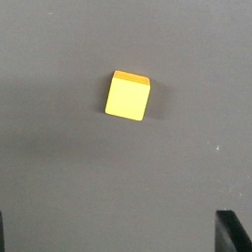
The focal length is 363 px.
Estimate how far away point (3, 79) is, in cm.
52.2
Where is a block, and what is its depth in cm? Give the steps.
Location: (128, 95)
Edges: (123, 118), (133, 73)
Span in pixels = √((133 − 123)² + (118 − 73)²) = 46 px
Real span ≈ 6.2 cm
Depth = focal length × real span ÷ span in pixels = 363 × 6.2 ÷ 46 = 48.9 cm
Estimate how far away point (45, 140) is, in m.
0.545
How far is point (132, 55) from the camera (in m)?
0.509
